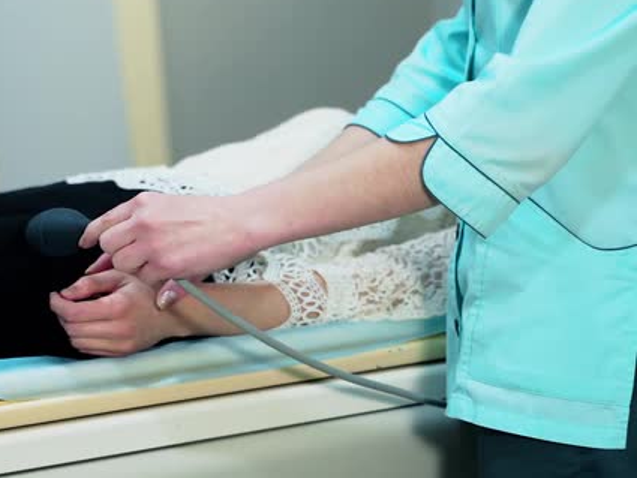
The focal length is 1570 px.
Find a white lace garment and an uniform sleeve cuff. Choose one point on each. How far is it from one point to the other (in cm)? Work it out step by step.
White lace garment: at (333, 258), depth ≈ 179.8 cm
Uniform sleeve cuff: at (457, 180), depth ≈ 135.6 cm
Offset across the image ≈ 10.2 cm
Depth offset = 179.8 - 135.6 = 44.2 cm
Distance = √(offset across the image² + depth offset²) = √(10.2² + 44.2²) = 45.4 cm
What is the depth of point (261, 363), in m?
1.572
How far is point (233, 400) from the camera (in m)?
1.549
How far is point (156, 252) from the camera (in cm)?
137.4
